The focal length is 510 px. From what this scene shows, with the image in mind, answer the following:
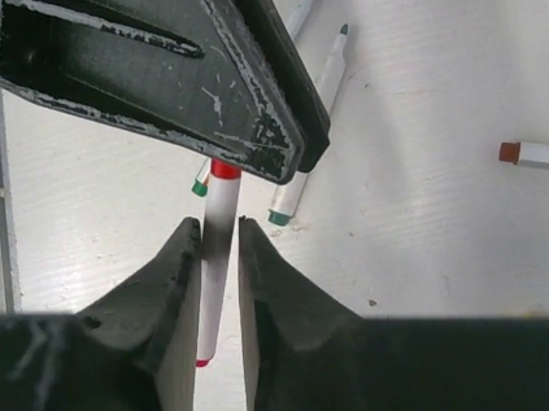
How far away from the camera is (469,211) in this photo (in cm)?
24.7

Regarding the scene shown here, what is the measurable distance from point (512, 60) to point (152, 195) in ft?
0.671

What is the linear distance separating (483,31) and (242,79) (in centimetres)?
18.1

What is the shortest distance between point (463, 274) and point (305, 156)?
0.144 metres

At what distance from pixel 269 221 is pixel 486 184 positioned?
106 millimetres

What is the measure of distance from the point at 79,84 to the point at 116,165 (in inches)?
7.58

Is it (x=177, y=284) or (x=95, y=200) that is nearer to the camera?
(x=177, y=284)

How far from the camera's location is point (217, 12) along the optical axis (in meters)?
0.108

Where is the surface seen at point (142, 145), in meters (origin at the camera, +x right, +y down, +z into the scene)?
(-0.083, -0.037, 0.307)

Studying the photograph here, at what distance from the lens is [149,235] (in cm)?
30.2

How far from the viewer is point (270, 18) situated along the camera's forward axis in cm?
12.9

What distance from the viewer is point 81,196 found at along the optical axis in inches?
12.60

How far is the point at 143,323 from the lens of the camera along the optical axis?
0.243ft

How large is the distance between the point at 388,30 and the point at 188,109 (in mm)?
175

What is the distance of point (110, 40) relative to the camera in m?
0.119

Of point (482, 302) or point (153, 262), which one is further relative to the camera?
point (482, 302)

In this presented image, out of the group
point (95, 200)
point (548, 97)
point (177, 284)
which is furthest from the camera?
point (95, 200)

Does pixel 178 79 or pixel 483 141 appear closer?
pixel 178 79

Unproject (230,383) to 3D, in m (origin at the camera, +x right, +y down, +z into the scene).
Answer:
(-0.025, 0.097, 0.282)

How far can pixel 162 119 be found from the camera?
0.123m

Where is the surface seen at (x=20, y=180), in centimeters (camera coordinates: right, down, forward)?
(-17.8, -1.7, 33.8)

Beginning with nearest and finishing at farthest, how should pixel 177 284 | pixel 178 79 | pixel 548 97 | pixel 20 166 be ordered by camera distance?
pixel 177 284 < pixel 178 79 < pixel 548 97 < pixel 20 166

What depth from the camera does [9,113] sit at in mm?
344
